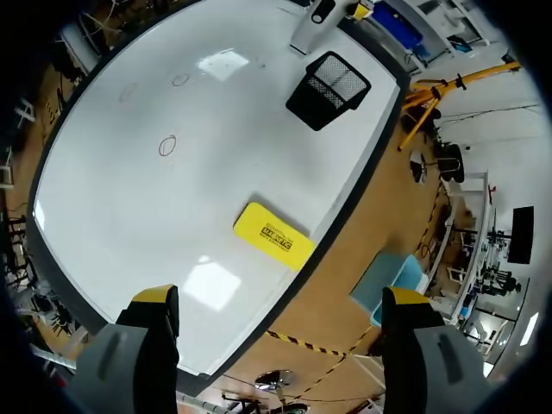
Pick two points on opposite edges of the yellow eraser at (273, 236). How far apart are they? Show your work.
Real span ≈ 4.7 cm
Edge pixels: (264, 251), (284, 222)
Span in the image = √((284 − 264)² + (251 − 222)²) = 35 px
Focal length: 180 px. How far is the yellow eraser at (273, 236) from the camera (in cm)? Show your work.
Depth = focal length × real span / span in the image = 180 × 4.7 / 35 = 24.2 cm
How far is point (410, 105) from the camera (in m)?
1.16
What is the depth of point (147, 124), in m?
0.20
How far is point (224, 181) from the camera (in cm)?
24.0
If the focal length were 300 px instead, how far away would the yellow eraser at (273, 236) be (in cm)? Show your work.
Depth = focal length × real span / span in the image = 300 × 4.7 / 35 = 40.3 cm
